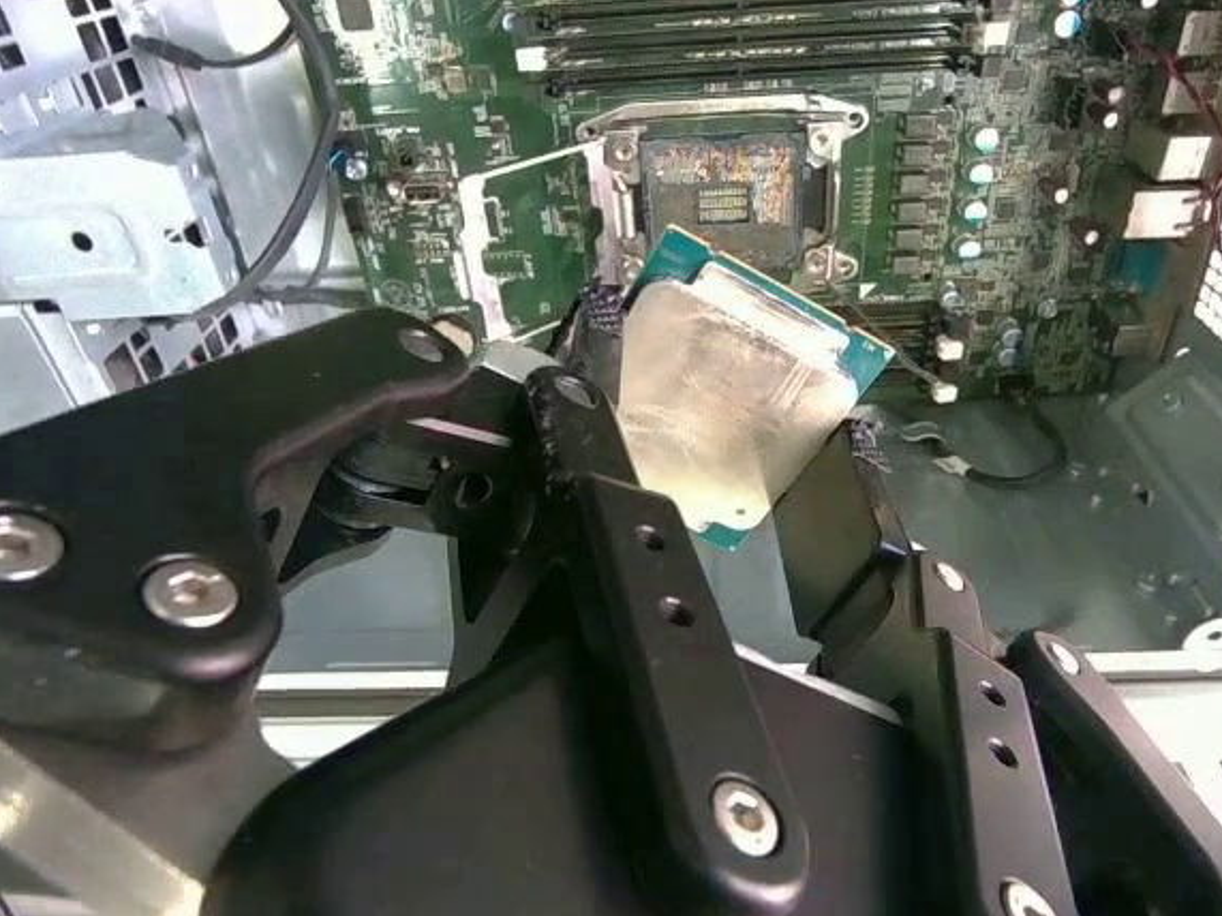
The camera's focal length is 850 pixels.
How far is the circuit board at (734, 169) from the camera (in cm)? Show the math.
Actual size ≈ 29.8 cm
Opposite edges: (341, 169), (1205, 169)
Size in pixels = 1205 − 341 = 864 px
Distance from the camera = focal length × actual size ÷ size in pixels = 850 × 29.8 ÷ 864 = 29.3 cm
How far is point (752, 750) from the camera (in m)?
0.068
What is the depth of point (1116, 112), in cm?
28.4
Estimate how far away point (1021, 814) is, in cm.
7.8
